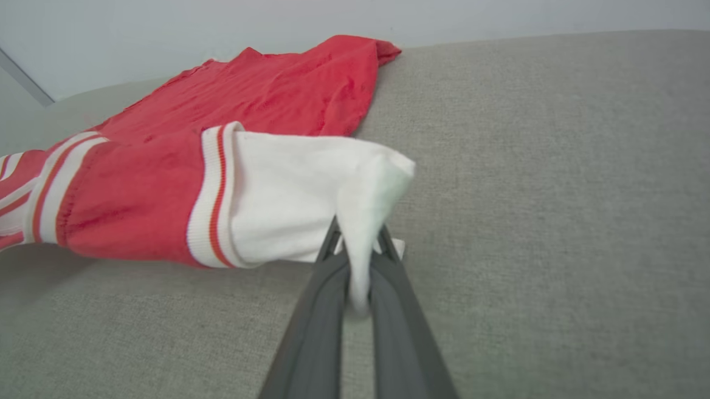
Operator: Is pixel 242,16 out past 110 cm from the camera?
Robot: No.
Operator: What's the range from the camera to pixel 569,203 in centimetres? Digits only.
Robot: 17.2
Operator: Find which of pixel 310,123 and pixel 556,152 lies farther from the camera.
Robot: pixel 310,123
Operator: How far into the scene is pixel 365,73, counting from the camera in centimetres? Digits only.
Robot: 28.3
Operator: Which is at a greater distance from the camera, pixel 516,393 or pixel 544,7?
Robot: pixel 544,7
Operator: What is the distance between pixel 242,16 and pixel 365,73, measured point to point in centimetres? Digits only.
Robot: 38.8
